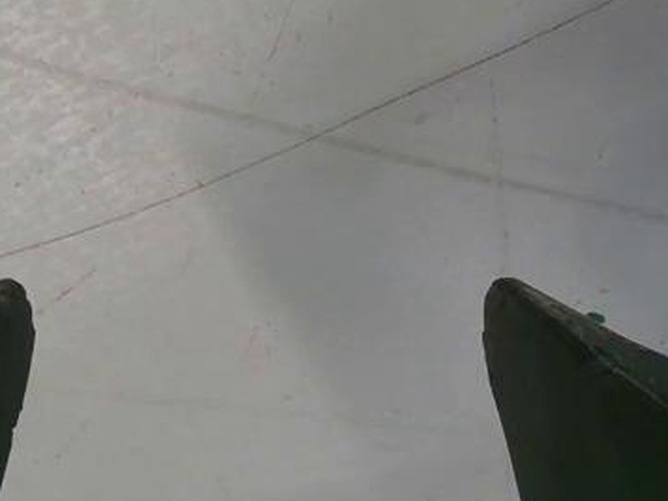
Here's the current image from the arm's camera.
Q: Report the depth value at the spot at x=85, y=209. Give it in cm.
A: Maybe 19.1 centimeters.
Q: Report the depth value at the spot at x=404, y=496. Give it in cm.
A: Maybe 21.7 centimeters.
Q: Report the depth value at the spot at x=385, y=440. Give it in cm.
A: Maybe 21.0 centimeters.
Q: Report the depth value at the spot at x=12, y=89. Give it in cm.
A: Maybe 18.0 centimeters.
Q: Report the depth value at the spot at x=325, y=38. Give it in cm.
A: Maybe 16.9 centimeters.
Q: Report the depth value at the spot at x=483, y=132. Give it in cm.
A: Maybe 17.5 centimeters.
